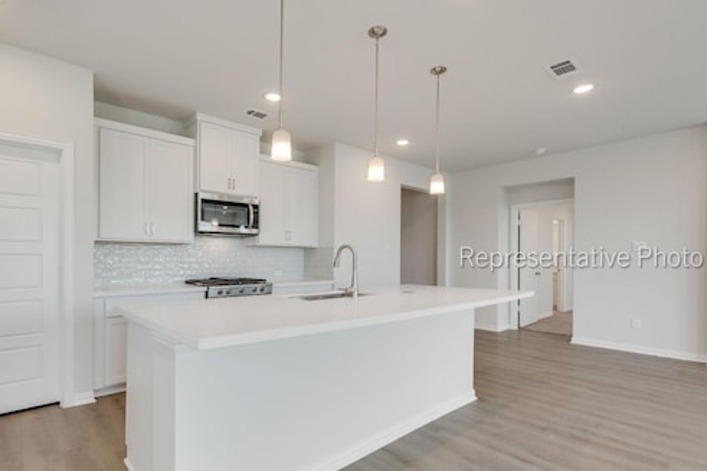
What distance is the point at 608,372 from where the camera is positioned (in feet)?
13.9

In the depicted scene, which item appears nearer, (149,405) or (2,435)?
(149,405)

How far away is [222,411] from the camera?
5.35 ft

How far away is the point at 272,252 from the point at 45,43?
122 inches

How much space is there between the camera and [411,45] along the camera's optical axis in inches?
111

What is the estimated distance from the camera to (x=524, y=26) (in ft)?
8.74

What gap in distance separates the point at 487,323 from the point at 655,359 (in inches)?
85.8

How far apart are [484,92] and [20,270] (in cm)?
411

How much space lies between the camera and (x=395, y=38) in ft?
8.95

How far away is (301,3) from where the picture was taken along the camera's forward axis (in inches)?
92.2

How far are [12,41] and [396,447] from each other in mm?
3817

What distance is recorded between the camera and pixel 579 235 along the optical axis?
563cm

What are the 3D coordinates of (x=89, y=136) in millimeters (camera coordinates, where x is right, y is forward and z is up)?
(-2131, 2950, 794)

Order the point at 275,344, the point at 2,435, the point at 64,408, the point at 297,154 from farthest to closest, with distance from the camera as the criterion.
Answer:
the point at 297,154, the point at 64,408, the point at 2,435, the point at 275,344

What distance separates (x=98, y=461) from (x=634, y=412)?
12.5ft

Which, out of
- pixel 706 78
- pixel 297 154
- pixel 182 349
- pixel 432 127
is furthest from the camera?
pixel 297 154

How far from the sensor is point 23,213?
269 centimetres

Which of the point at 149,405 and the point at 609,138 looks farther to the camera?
the point at 609,138

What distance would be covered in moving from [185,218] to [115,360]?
4.97ft

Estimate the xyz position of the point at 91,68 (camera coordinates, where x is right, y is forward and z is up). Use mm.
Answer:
(-2109, 2966, 1331)

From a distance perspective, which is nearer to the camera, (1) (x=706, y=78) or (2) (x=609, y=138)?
(1) (x=706, y=78)

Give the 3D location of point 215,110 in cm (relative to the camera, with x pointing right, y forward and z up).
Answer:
(-144, 389, 127)

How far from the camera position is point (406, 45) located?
2822mm
